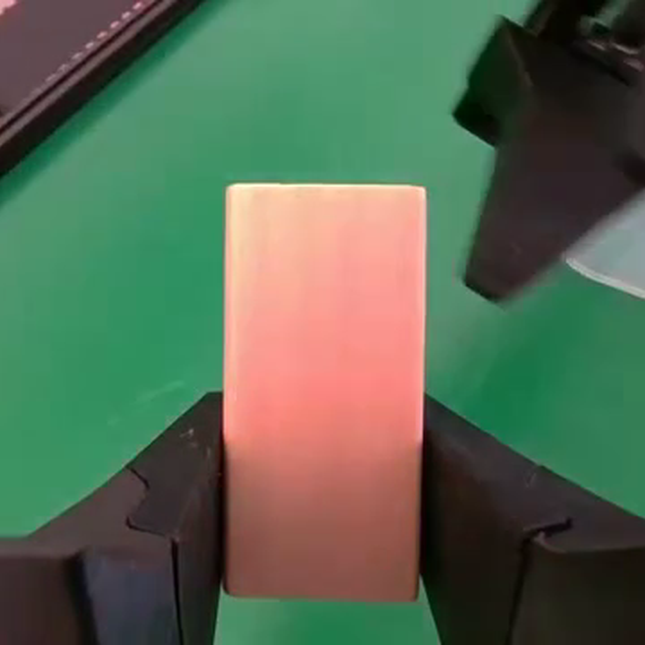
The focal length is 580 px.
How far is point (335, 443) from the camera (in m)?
0.08
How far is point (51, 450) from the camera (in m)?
0.26
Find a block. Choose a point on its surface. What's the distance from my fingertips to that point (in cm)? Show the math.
Where the fingertips would meet: at (309, 430), depth ≈ 11.0 cm
Block: at (325, 316), depth ≈ 7.9 cm
Ahead = object depth − fingertip depth = 7.9 − 11.0 = -3.1 cm
Right of the fingertips ≈ -0.1 cm
Down from the fingertips ≈ -2.1 cm
Straight-line distance = √(ahead² + right² + down²) = √((-3.1)² + (-0.1)² + (-2.1)²) = 3.7 cm
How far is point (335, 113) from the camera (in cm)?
36.4
